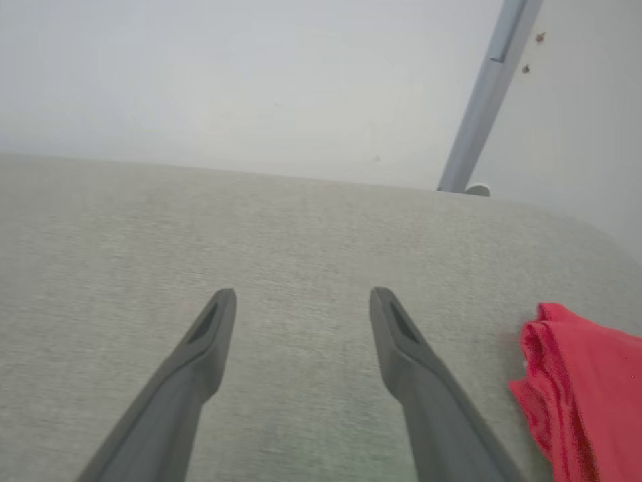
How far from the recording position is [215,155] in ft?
1.672

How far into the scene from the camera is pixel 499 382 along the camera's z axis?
0.185 m

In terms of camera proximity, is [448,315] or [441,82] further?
[441,82]

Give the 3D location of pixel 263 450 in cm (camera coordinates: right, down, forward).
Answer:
(-2.6, 9.5, 14.6)

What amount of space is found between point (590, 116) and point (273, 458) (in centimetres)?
58.6

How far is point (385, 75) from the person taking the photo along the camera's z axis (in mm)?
442

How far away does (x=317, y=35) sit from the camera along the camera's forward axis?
16.19 inches

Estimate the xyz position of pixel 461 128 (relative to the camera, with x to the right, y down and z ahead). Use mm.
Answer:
(201, -161, 485)

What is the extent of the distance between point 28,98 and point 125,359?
514 mm

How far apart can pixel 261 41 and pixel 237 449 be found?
0.443 metres

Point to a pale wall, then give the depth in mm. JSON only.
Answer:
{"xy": [134, 67], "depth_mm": 425}

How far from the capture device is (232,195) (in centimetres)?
29.5

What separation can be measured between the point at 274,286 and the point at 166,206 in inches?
5.13

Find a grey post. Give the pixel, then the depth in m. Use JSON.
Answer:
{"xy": [485, 94], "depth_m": 0.460}

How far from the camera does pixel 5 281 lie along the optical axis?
0.639 ft

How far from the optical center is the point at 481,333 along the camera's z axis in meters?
0.208

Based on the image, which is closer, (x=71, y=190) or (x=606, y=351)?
(x=606, y=351)

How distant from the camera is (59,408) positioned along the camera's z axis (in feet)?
0.482

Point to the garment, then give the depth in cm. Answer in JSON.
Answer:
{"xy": [616, 395], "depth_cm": 15.2}

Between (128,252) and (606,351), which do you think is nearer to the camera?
(606,351)
